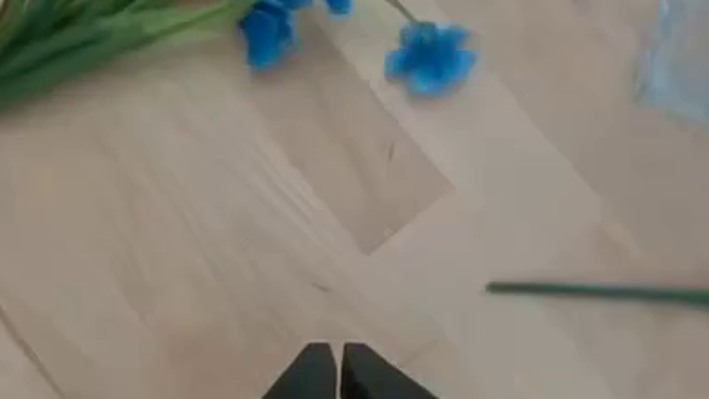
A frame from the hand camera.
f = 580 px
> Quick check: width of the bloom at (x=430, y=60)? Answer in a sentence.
The span of the bloom at (x=430, y=60) from edge to edge is 3.3 centimeters.
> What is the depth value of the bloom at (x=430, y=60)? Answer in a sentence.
The camera is separated from the bloom at (x=430, y=60) by 24.9 centimeters.
